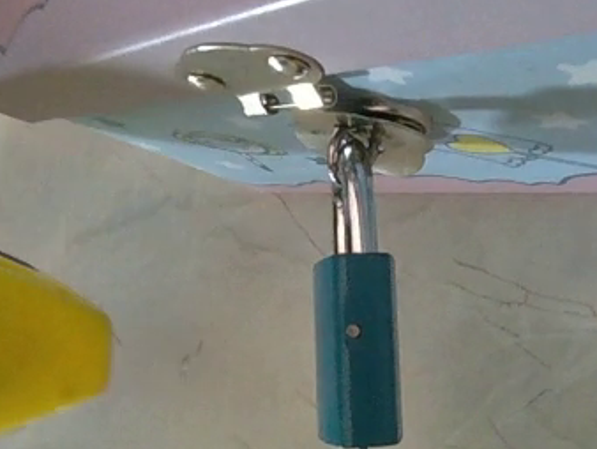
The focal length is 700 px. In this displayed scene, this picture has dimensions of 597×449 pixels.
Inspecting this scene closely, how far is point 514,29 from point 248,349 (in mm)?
126

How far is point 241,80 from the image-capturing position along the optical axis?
3.49 inches

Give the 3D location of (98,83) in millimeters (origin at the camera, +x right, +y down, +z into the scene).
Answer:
(-29, -20, 103)

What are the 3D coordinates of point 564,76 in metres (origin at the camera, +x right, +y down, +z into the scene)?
(0.027, -0.015, 0.069)

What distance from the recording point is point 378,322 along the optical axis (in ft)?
0.287

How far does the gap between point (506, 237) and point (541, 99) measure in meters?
0.056

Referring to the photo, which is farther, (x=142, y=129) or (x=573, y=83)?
(x=142, y=129)

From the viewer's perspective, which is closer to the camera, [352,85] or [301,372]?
[352,85]

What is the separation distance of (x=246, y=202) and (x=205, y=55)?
0.106 metres

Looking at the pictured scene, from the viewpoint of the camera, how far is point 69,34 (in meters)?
0.099

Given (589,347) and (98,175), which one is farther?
(98,175)

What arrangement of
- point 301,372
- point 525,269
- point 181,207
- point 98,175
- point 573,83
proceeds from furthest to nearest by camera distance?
point 98,175 → point 181,207 → point 301,372 → point 525,269 → point 573,83

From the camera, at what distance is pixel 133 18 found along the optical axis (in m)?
0.086

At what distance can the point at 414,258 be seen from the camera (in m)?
0.142

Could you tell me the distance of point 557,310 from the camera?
116 mm

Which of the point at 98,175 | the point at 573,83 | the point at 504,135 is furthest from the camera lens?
the point at 98,175

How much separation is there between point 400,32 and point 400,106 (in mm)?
20

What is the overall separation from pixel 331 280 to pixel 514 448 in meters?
0.053

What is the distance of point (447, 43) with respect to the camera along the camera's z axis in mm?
67

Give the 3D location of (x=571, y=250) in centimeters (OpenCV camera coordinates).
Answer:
(4.8, 0.4, 11.7)

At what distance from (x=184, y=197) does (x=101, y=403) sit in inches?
2.74

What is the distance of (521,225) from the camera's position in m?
0.126

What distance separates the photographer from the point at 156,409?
196mm
